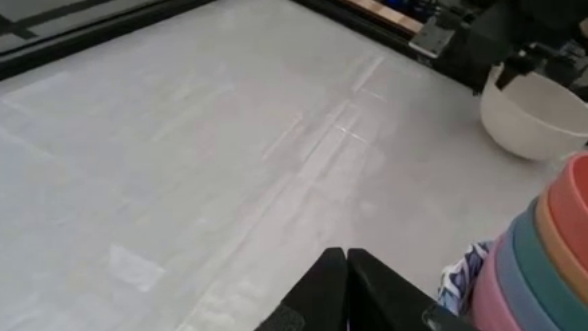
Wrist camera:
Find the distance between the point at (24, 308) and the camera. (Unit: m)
around 0.26 m
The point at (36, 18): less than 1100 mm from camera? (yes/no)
no
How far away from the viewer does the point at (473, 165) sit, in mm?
around 535 mm
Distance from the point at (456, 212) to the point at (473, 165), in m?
around 0.11 m
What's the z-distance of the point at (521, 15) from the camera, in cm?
around 48 cm
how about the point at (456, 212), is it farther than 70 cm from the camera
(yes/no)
no
